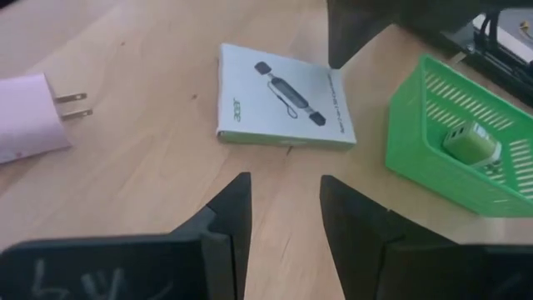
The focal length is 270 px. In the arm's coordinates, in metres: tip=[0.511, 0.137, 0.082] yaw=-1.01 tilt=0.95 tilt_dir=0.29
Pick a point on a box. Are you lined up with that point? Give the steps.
Box: pixel (281, 98)
Where the gripper would land, going straight down: (236, 238)
Gap right in the image ~ 0.025 m
Gap up in the image ~ 0.109 m
Image right, in the arm's axes = (cos(yaw), sin(yaw)) = (cos(-1.01), sin(-1.01)) = (0.532, -0.847)
Image up, in the arm's axes = (-sin(yaw), cos(yaw)) = (0.847, 0.532)
Move = gap right * image right + gap up * image up = 0.025 * (0.532, -0.847) + 0.109 * (0.847, 0.532) = (0.106, 0.037) m
Goal = tip + move = (0.511, 0.137) + (0.106, 0.037) = (0.617, 0.174) m
Length of the move = sqrt(0.106**2 + 0.037**2) = 0.112 m
Lined up (within 0.02 m)? 0.112 >= 0.02, so no
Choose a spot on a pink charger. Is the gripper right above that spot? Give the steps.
Pink charger: pixel (32, 129)
Where the gripper would land, going straight down: (236, 238)
Gap right in the image ~ -0.121 m
Gap up in the image ~ 0.039 m
Image right, in the arm's axes = (cos(yaw), sin(yaw)) = (cos(-1.01), sin(-1.01)) = (0.532, -0.847)
Image up, in the arm's axes = (-sin(yaw), cos(yaw)) = (0.847, 0.532)
Move = gap right * image right + gap up * image up = -0.121 * (0.532, -0.847) + 0.039 * (0.847, 0.532) = (-0.031, 0.123) m
Goal = tip + move = (0.511, 0.137) + (-0.031, 0.123) = (0.480, 0.260) m
Length of the move = sqrt((-0.031)**2 + 0.123**2) = 0.127 m
Lined up (within 0.02 m)? 0.127 >= 0.02, so no
